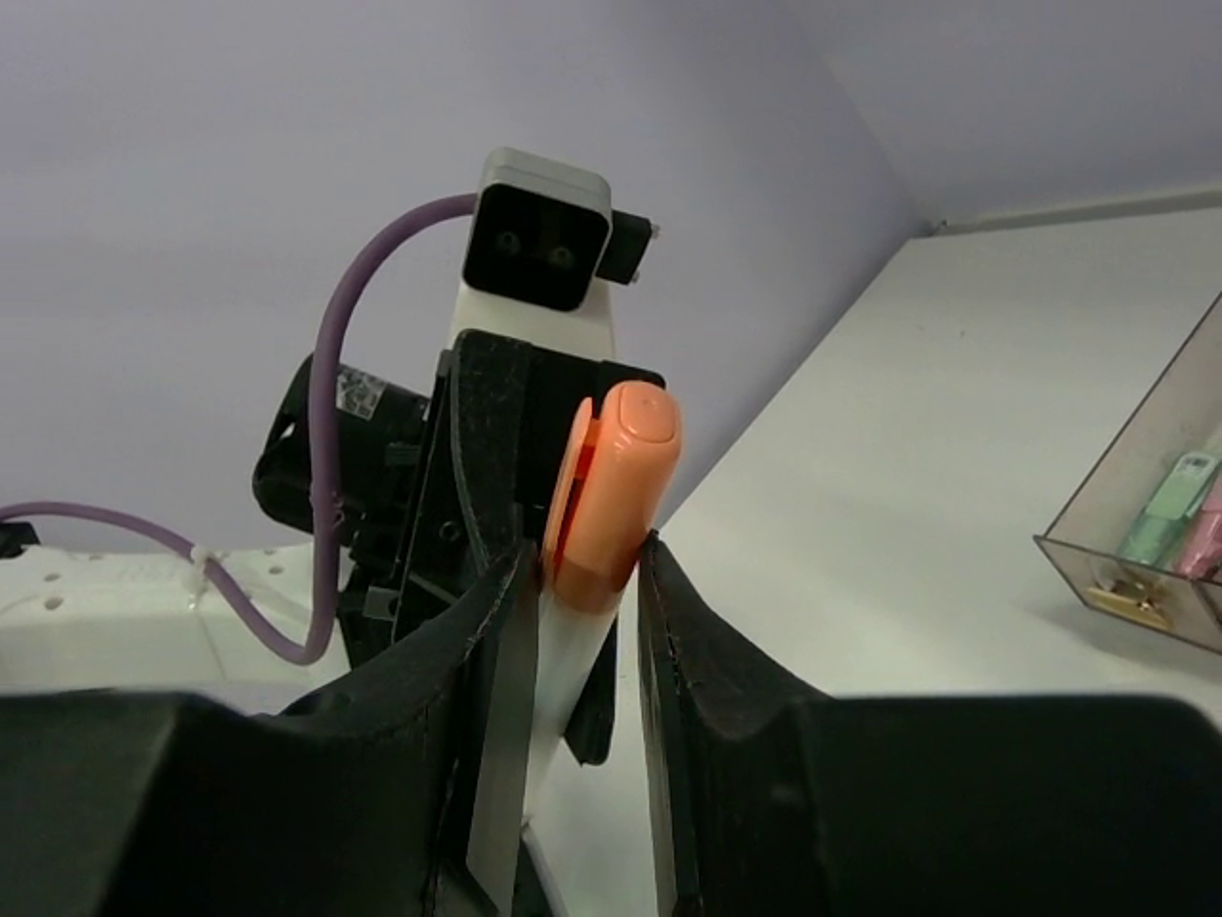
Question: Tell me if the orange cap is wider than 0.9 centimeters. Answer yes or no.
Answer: Yes.

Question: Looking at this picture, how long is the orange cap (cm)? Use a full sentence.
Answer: The real-world length of the orange cap comes to approximately 4.5 centimeters.

